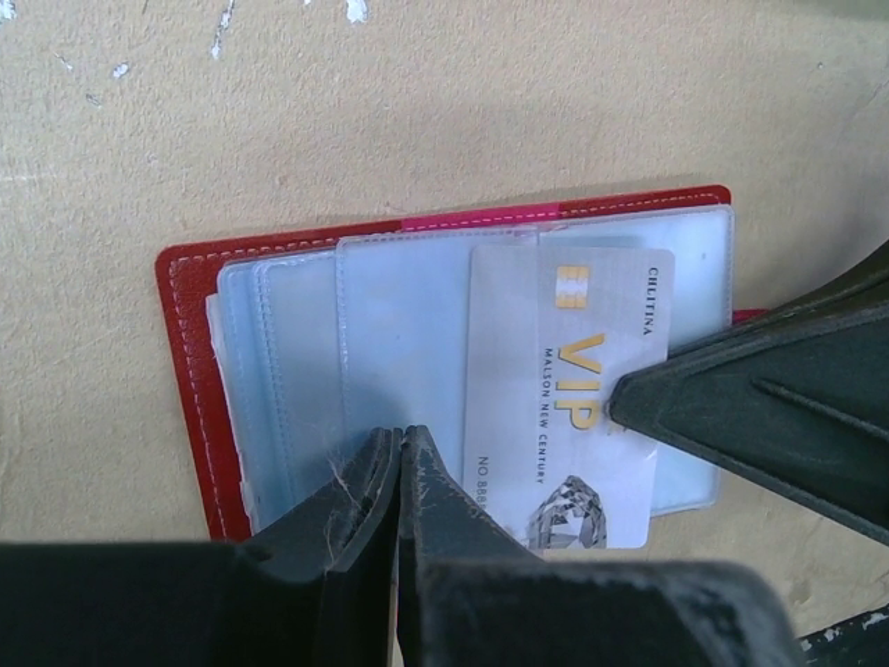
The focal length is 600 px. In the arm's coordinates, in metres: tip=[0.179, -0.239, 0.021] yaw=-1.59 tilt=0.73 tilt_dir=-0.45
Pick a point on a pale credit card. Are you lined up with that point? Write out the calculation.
Pale credit card: pixel (568, 305)
Spot straight below the gripper: (385, 422)
Error right in the image ≈ 0.045 m
Error up in the image ≈ 0.033 m
Image right, in the arm's axes = (cos(yaw), sin(yaw)) = (cos(-1.59), sin(-1.59)) = (-0.019, -1.000)
Image up, in the arm's axes = (-sin(yaw), cos(yaw)) = (1.000, -0.019)
Move = error right × image right + error up × image up = 0.045 × (-0.019, -1.000) + 0.033 × (1.000, -0.019) = (0.032, -0.046) m
Goal = tip + move = (0.179, -0.239) + (0.032, -0.046) = (0.211, -0.285) m
Length of the move = √(0.032² + (-0.046)²) = 0.056 m
Lined up (within 0.02 m)? 0.056 ≥ 0.02, so no
